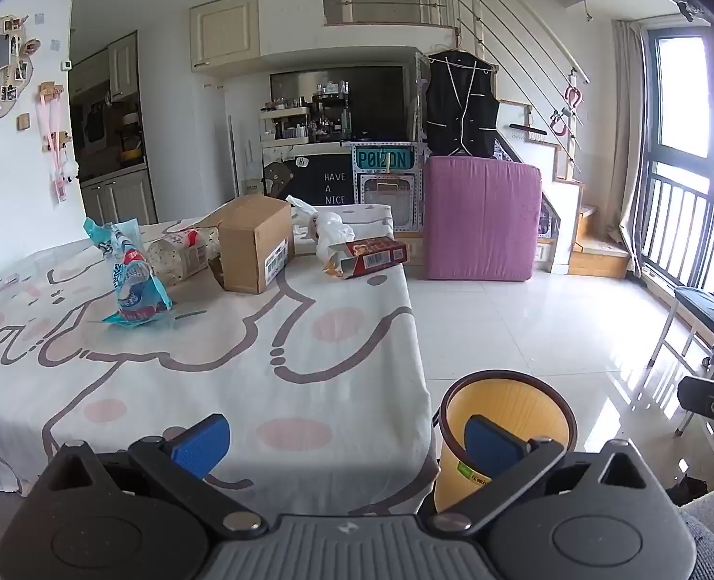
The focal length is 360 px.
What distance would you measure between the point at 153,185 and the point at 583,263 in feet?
10.29

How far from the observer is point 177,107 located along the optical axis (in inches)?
75.49

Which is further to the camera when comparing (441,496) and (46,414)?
(441,496)

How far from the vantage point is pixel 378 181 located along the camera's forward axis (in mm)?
2129

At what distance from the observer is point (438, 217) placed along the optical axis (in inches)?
78.93

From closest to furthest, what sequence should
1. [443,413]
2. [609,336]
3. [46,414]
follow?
[46,414] < [443,413] < [609,336]

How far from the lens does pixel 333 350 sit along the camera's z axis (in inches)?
11.52

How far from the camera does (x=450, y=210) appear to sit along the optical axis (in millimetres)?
1984

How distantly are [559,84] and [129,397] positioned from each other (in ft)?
8.49

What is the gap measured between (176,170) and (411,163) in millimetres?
1551

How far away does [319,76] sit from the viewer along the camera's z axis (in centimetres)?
222.2

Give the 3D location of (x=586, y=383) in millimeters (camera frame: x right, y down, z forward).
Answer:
(1012, 374, 1287)

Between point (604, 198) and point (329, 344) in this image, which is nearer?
point (329, 344)

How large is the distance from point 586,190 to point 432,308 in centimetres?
186.9

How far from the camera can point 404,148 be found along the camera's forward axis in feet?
6.70

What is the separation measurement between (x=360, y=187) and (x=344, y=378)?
2.02 m

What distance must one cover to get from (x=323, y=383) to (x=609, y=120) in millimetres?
3197

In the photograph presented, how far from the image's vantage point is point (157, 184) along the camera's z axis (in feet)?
7.08

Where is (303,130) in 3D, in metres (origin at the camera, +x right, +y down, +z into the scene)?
(-0.339, -1.047, 2.138)

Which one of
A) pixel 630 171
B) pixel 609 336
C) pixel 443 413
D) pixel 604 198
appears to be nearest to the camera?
pixel 443 413

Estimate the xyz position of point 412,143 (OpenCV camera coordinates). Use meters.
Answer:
(0.336, -0.897, 2.028)

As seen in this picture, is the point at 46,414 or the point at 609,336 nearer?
the point at 46,414

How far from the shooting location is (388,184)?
213.2 cm
